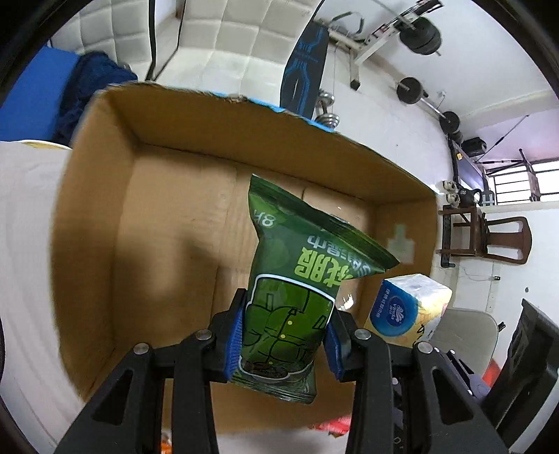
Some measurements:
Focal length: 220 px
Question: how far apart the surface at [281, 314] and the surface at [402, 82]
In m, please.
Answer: About 2.147 m.

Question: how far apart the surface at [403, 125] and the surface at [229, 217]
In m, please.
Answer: About 1.819 m.

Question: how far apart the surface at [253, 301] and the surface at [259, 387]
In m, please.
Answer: About 0.050 m.

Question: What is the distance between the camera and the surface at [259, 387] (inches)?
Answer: Approximately 3.7 in.

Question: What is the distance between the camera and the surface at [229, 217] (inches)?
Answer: Approximately 8.5 in.

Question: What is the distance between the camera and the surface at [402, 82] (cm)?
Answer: It's about 130.2 cm away.

